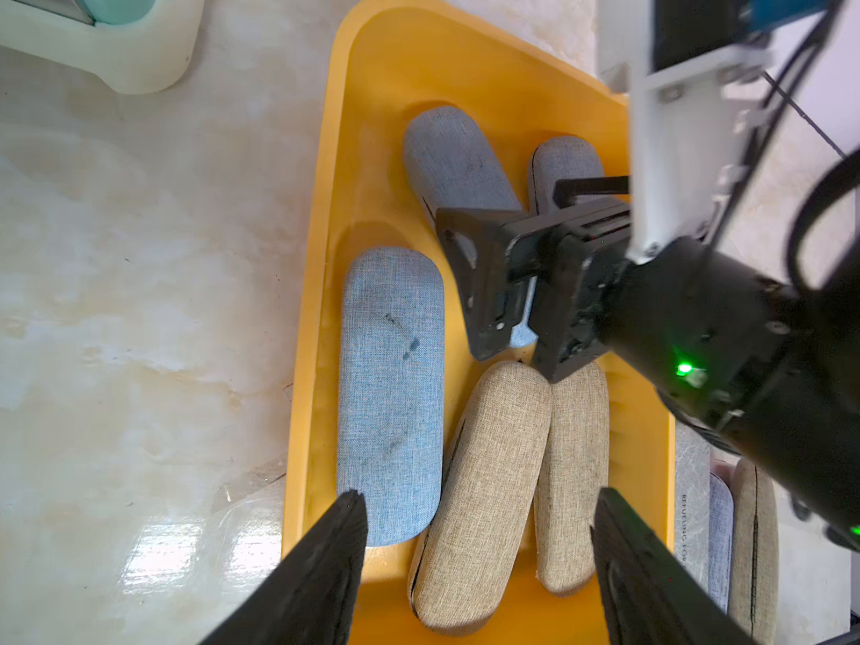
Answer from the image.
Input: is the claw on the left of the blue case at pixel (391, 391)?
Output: No
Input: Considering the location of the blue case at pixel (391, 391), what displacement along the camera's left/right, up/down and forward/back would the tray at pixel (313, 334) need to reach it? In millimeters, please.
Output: Right 22 millimeters, down 32 millimeters and forward 47 millimeters
